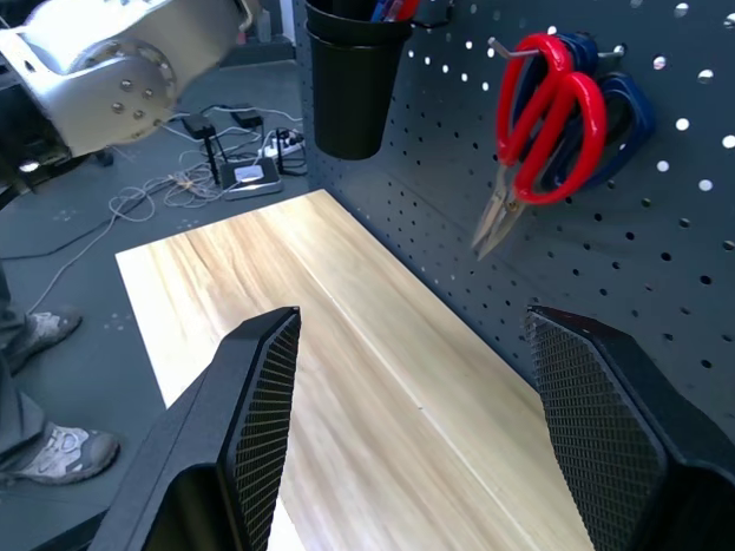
Query: Give me the range from the camera to the red-handled scissors at (549, 106).
Result: 26.3 cm
Query: Who's closer to the camera, the spot at (709, 195) or the spot at (563, 527)?
Result: The spot at (709, 195)
Query: Which of the spot at (637, 21) and the spot at (590, 441) is at the greater distance from the camera?
Result: The spot at (637, 21)
Query: Compute the depth of the spot at (487, 86) in camera coordinates.
Result: 33.7 cm
Query: Using depth, how far is the red-handled scissors at (549, 106) from the spot at (487, 86)?
Result: 8.6 cm
Query: How far does the spot at (611, 544) lie from the point of view of this shot?
Result: 7.0 cm
